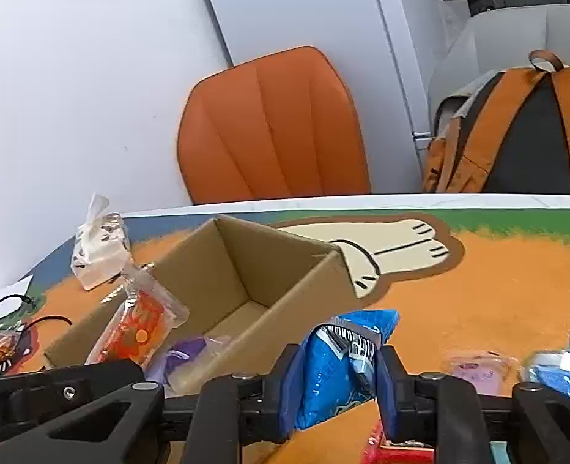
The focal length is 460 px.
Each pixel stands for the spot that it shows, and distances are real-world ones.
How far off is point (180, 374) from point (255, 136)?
3.082ft

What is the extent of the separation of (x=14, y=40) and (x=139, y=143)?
0.413 metres

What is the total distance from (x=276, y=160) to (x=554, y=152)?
730mm

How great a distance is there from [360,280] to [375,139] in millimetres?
831

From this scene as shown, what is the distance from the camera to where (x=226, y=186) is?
1196 millimetres

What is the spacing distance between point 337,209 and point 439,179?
0.307m

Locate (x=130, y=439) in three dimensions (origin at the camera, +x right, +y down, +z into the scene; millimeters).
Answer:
(-28, 35, 70)

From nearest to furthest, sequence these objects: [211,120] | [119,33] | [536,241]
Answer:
[536,241]
[119,33]
[211,120]

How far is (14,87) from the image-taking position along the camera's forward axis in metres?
0.810

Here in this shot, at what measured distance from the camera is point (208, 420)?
7.8 centimetres

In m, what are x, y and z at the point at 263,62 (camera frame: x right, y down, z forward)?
(-0.064, -0.451, 1.169)

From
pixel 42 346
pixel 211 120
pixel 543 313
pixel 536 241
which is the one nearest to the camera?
pixel 543 313

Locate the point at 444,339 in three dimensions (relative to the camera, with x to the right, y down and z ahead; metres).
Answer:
(0.125, 0.085, 0.338)

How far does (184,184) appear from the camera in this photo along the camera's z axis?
119.7 centimetres

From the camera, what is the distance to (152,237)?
0.733 meters

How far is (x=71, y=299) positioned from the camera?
0.645m

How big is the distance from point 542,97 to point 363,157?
1.599ft

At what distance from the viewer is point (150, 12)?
1075 mm

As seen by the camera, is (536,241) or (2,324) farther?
(2,324)

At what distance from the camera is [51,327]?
59.0 cm

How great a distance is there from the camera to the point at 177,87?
3.836ft

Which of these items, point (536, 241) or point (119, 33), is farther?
point (119, 33)

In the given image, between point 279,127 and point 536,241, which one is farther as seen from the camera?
point 279,127
